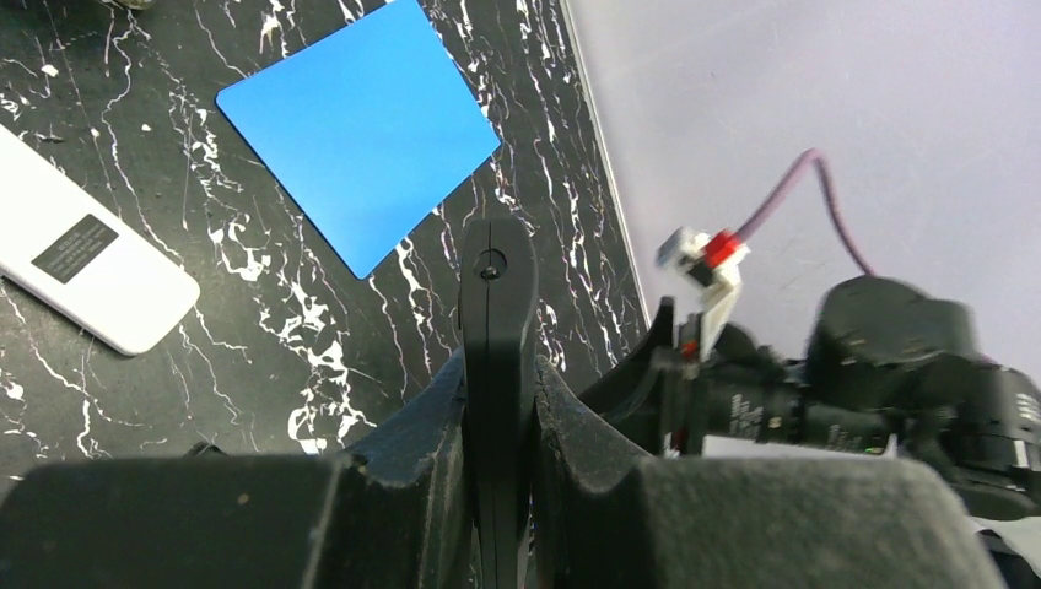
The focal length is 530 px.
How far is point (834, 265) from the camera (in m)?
0.670
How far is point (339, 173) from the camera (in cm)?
41.3
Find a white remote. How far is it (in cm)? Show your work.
Position in the image: (77, 258)
Endpoints: (34, 293), (103, 207)
Apparent span = sqrt((103 - 34)^2 + (293 - 207)^2) = 110 px
Real span ≈ 5.4 cm
Distance = focal length * real span / apparent span = 530 * 5.4 / 110 = 26.0 cm
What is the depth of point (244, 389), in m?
0.339
